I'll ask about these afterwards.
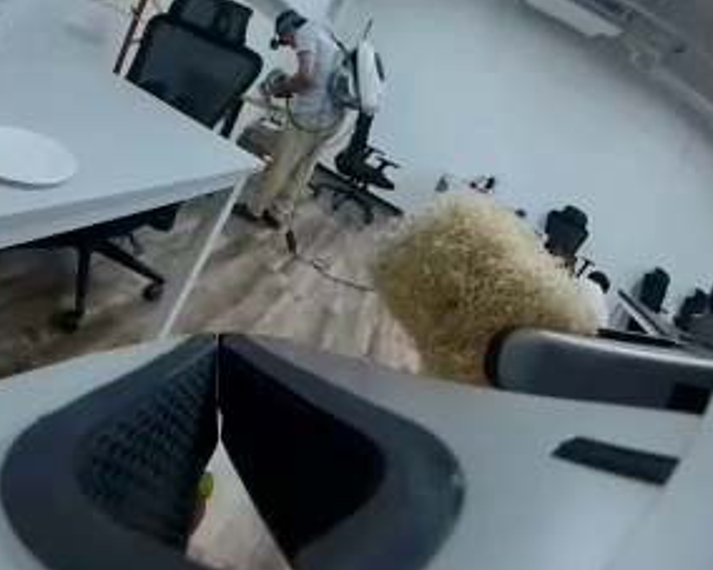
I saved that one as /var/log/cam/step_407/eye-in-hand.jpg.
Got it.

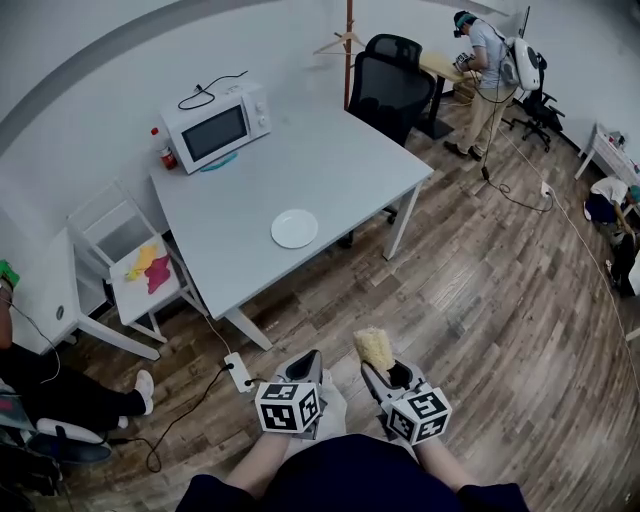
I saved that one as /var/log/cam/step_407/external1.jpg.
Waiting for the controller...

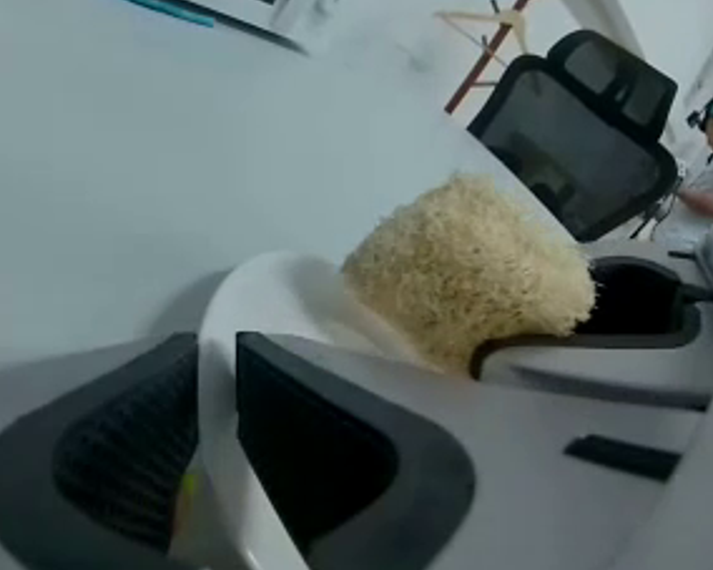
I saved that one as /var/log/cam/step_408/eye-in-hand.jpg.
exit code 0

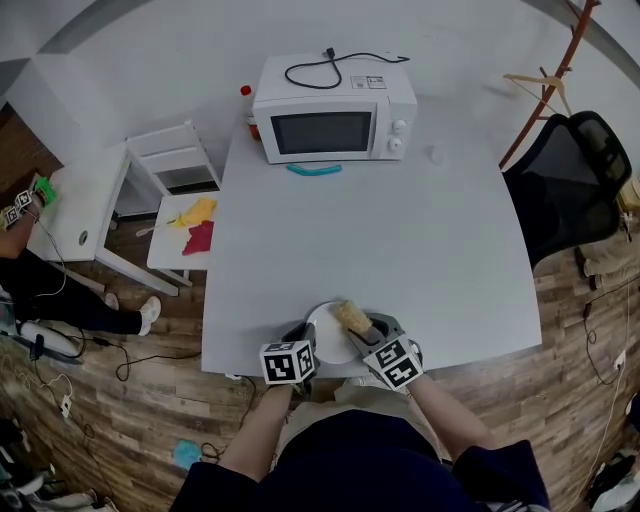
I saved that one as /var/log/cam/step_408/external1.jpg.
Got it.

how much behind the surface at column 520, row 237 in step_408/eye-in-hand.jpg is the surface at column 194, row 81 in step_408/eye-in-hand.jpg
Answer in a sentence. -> It's 0.11 metres farther away.
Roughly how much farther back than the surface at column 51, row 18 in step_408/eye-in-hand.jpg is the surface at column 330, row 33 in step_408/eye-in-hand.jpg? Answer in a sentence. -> Depth difference is 0.33 metres.
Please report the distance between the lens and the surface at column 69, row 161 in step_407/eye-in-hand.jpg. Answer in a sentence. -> The camera is 0.37 metres from the surface at column 69, row 161 in step_407/eye-in-hand.jpg.
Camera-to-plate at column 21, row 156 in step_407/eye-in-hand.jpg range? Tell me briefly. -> Maybe 0.32 metres.
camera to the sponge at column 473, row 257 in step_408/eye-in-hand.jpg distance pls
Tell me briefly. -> About 0.15 metres from the camera.
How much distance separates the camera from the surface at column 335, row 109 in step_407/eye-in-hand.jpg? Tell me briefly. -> Approximately 1.98 metres.
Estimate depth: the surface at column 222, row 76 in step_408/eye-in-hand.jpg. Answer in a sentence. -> The depth is 0.30 metres.
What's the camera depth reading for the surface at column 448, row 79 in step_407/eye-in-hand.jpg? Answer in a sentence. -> The camera is 3.93 metres from the surface at column 448, row 79 in step_407/eye-in-hand.jpg.
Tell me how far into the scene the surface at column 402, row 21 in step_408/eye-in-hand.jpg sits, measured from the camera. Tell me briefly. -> Estimated at 1.05 metres.
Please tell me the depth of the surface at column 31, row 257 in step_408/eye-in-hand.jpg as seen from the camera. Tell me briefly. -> Roughly 0.11 metres.
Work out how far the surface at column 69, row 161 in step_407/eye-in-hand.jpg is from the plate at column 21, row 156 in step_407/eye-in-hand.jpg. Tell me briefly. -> Estimated: 0.06 metres.
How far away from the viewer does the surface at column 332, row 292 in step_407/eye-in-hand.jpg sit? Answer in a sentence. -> It's about 2.25 metres away.
